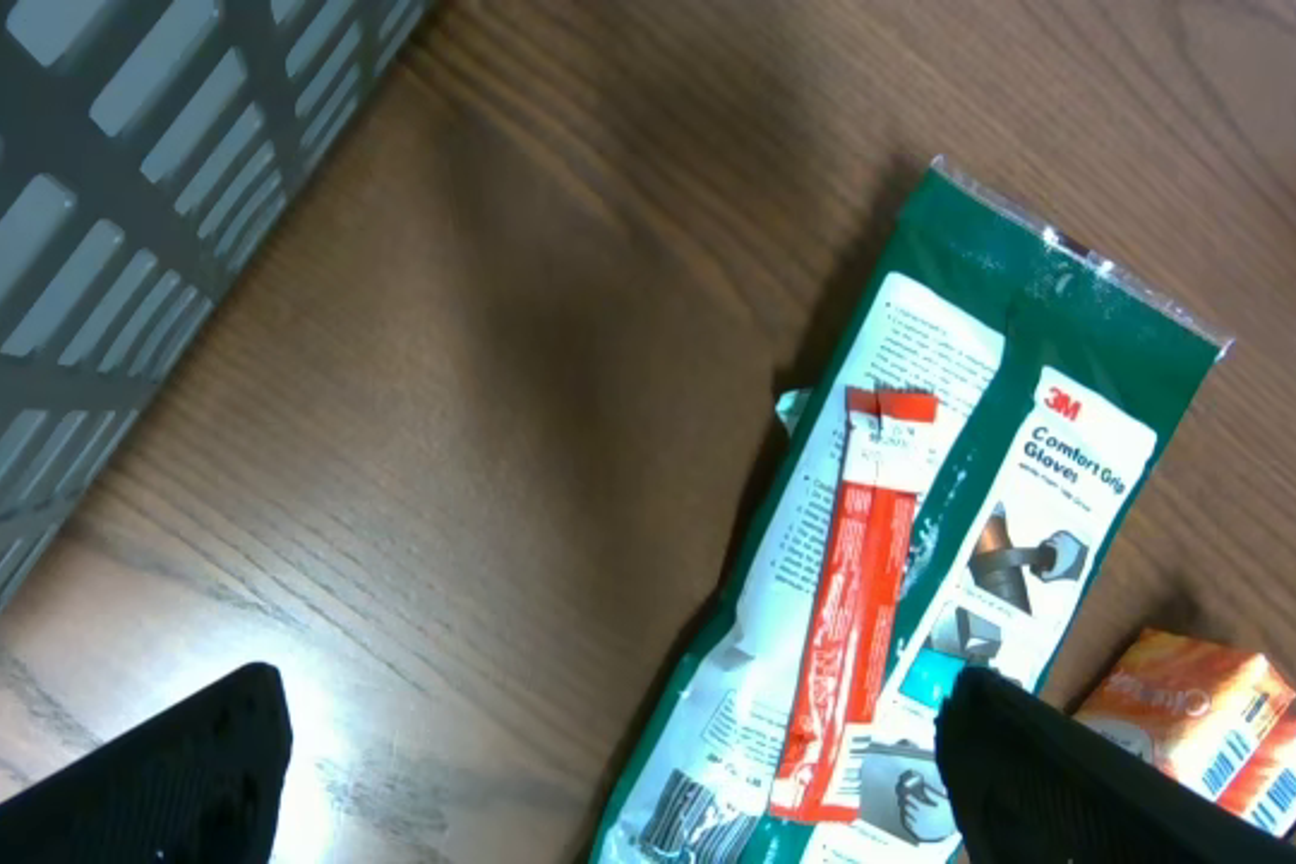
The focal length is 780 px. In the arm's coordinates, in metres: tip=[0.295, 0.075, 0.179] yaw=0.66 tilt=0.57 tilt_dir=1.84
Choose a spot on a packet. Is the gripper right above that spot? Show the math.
Packet: at (1278, 783)
Where the gripper would land: (478, 561)
Offset right in the image ≈ 0.289 m
Offset up in the image ≈ -0.079 m
Image right, in the arm's axes = (cos(yaw), sin(yaw)) = (cos(0.66), sin(0.66)) = (0.790, 0.613)
Image up, in the arm's axes = (-sin(yaw), cos(yaw)) = (-0.613, 0.790)
Move = offset right * image right + offset up * image up = 0.289 * (0.790, 0.613) + (-0.079) * (-0.613, 0.790) = (0.277, 0.115) m
New position = tip + move = (0.295, 0.075) + (0.277, 0.115) = (0.572, 0.190) m
Length of the move = sqrt(0.277^2 + 0.115^2) = 0.300 m
Lined up (within 0.02 m)? 0.300 >= 0.02, so no
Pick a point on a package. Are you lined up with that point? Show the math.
Package: at (1004, 325)
Where the gripper would land: (478, 561)
Offset right in the image ≈ 0.178 m
Offset up in the image ≈ 0.086 m
Image right, in the arm's axes = (cos(yaw), sin(yaw)) = (cos(0.66), sin(0.66)) = (0.790, 0.613)
Image up, in the arm's axes = (-sin(yaw), cos(yaw)) = (-0.613, 0.790)
Move = offset right * image right + offset up * image up = 0.178 * (0.790, 0.613) + 0.086 * (-0.613, 0.790) = (0.088, 0.177) m
New position = tip + move = (0.295, 0.075) + (0.088, 0.177) = (0.383, 0.252) m
Length of the move = sqrt(0.088^2 + 0.177^2) = 0.198 m
Lined up (within 0.02 m)? 0.198 >= 0.02, so no
